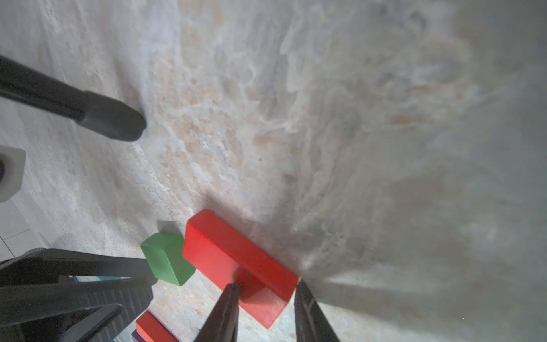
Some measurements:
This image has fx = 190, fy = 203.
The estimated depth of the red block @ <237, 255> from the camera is 95 millimeters.
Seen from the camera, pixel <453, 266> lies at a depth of 62 millimeters.
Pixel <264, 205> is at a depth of 92 millimeters.
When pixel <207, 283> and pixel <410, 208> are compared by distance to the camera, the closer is pixel <410, 208>.
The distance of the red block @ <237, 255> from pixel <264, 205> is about 27 millimeters.
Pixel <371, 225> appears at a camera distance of 71 millimeters.
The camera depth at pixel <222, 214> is 110 millimeters.
